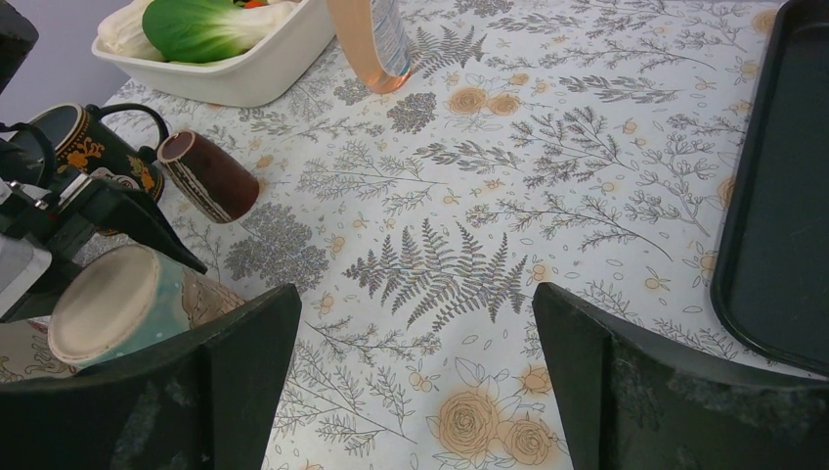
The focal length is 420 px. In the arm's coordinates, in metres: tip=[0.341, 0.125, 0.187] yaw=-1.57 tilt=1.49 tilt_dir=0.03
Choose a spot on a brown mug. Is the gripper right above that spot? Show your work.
Brown mug: pixel (220, 186)
Going straight down, the gripper lands at: (487, 407)
Offset right in the picture ~ -0.241 m
Offset up in the picture ~ 0.213 m
Picture right, in the arm's axes = (cos(yaw), sin(yaw)) = (cos(-1.57), sin(-1.57)) = (0.001, -1.000)
Picture up, in the arm's axes = (-sin(yaw), cos(yaw)) = (1.000, 0.001)
Move = offset right * picture right + offset up * picture up = -0.241 * (0.001, -1.000) + 0.213 * (1.000, 0.001) = (0.213, 0.241) m
New position = tip + move = (0.341, 0.125) + (0.213, 0.241) = (0.554, 0.366) m
Length of the move = sqrt(0.213**2 + 0.241**2) = 0.322 m
Lined up (within 0.02 m)? 0.322 >= 0.02, so no
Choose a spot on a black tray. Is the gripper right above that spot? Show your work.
Black tray: pixel (769, 284)
Going straight down, the gripper lands at: (487, 407)
Offset right in the picture ~ 0.193 m
Offset up in the picture ~ 0.064 m
Picture right, in the arm's axes = (cos(yaw), sin(yaw)) = (cos(-1.57), sin(-1.57)) = (0.001, -1.000)
Picture up, in the arm's axes = (-sin(yaw), cos(yaw)) = (1.000, 0.001)
Move = offset right * picture right + offset up * picture up = 0.193 * (0.001, -1.000) + 0.064 * (1.000, 0.001) = (0.064, -0.193) m
New position = tip + move = (0.341, 0.125) + (0.064, -0.193) = (0.405, -0.068) m
Length of the move = sqrt(0.064**2 + (-0.193)**2) = 0.203 m
Lined up (within 0.02 m)? 0.203 >= 0.02, so no
